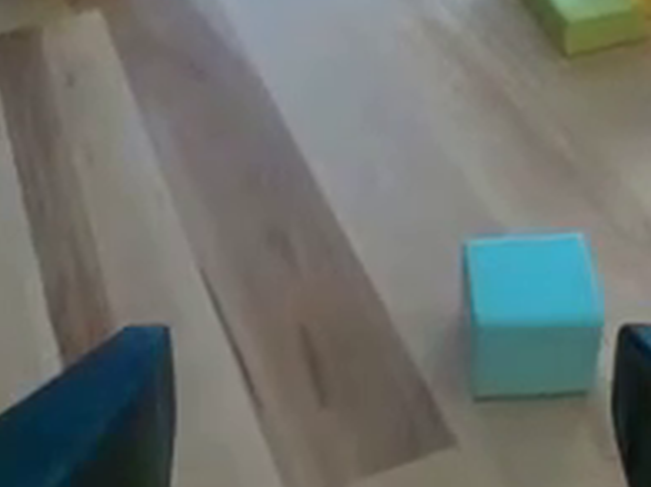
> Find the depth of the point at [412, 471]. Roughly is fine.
~263 mm
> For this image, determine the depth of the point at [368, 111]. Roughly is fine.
~357 mm
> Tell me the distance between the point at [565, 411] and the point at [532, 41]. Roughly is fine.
~155 mm
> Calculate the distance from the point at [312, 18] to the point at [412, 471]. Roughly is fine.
~192 mm
